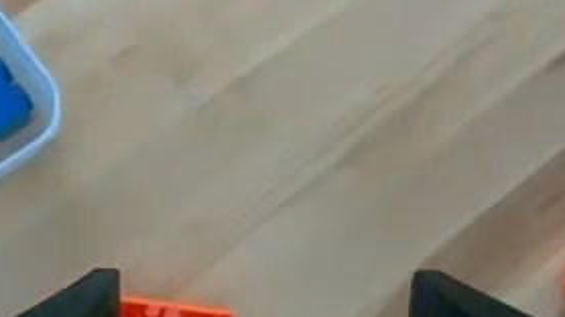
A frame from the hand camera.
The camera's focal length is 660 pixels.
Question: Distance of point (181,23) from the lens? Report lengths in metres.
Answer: roughly 0.334 m

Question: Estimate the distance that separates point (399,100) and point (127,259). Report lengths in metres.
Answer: roughly 0.166 m

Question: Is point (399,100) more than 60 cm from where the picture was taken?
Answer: no

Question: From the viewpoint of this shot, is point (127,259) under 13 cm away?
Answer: no

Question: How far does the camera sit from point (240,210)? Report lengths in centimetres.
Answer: roughly 33.1 cm

